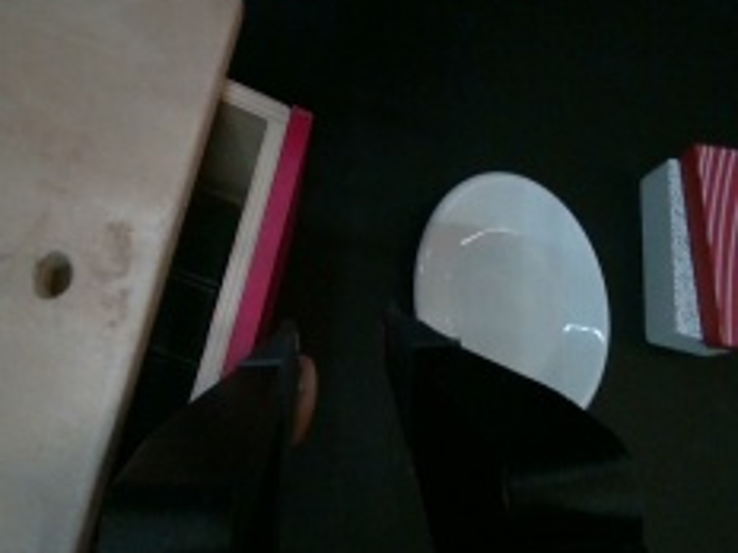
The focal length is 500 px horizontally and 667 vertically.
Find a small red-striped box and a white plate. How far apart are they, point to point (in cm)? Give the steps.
Small red-striped box: at (710, 173), depth ≈ 24.6 cm
White plate: at (504, 271), depth ≈ 25.1 cm
Offset in the image plane ≈ 10.9 cm
Depth offset = 25.1 - 24.6 = 0.5 cm
Total distance = sqrt(offset in the image plane^2 + depth offset^2) = sqrt(10.9^2 + 0.5^2) = 10.9 cm
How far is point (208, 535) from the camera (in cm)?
6.9
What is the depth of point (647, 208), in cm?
26.9
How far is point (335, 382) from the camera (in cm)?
23.4
